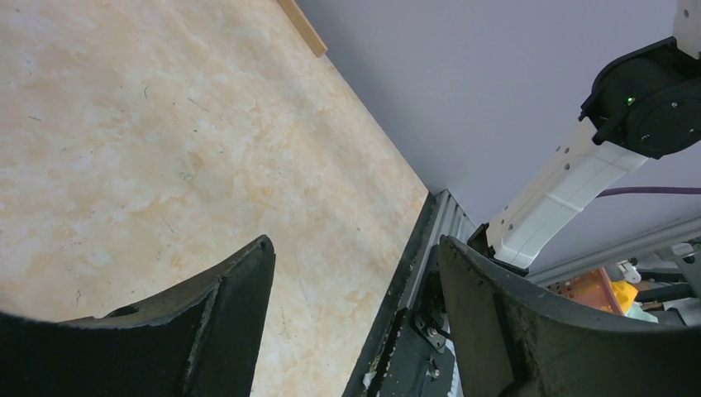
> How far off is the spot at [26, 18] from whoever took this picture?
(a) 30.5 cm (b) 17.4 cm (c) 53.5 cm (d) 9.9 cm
a
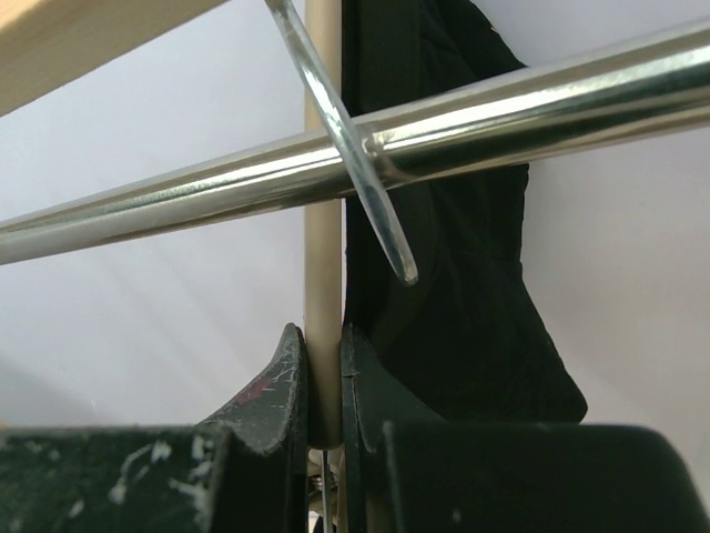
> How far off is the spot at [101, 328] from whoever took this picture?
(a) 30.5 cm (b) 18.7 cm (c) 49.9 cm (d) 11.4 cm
c
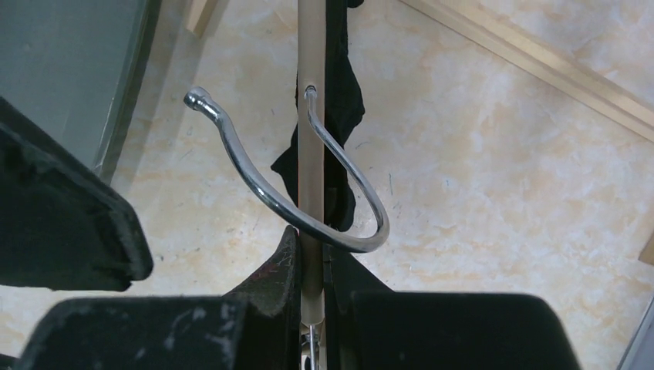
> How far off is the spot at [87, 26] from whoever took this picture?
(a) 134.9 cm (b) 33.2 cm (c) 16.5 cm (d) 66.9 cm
b
